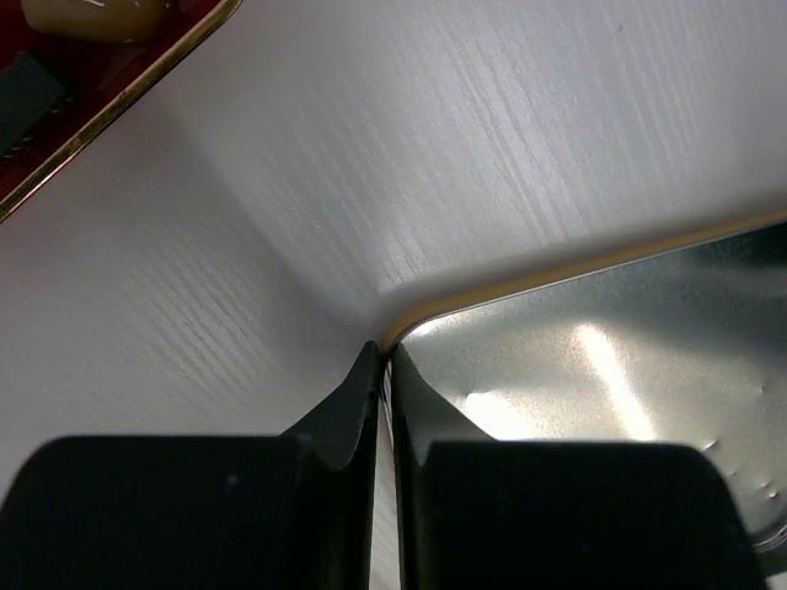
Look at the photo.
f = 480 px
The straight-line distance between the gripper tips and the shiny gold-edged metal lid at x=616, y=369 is 8cm.
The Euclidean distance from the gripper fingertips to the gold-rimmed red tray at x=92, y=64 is 10cm.
